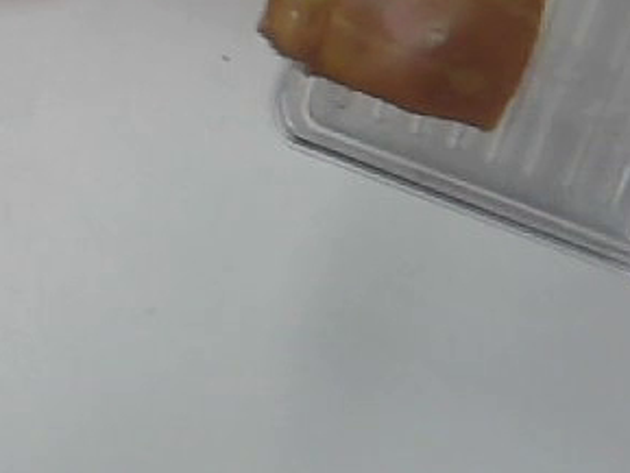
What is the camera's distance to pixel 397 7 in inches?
10.93

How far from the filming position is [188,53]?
29.9cm

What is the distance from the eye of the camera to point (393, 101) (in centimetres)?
27.5

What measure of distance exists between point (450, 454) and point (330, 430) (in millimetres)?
34

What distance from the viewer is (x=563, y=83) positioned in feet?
0.99

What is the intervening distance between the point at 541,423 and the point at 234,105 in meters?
0.12

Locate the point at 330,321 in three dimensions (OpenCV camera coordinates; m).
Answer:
(0.004, 0.024, 0.305)

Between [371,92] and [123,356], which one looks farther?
[123,356]

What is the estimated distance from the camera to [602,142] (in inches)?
11.90

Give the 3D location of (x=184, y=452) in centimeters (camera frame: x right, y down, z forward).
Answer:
(-3.7, 6.1, 30.8)

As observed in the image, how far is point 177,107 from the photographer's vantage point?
30.0 centimetres

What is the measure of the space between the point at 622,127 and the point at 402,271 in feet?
0.23

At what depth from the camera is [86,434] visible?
0.31 m

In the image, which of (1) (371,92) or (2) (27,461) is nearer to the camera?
(1) (371,92)

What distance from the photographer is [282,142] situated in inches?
11.86

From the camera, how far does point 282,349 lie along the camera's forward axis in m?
0.31

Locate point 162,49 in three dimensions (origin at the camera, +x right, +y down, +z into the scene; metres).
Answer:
(-0.042, -0.052, 0.299)

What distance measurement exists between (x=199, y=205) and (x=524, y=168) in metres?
0.09

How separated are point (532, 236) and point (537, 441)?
58 mm

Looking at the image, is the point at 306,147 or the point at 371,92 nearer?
the point at 371,92
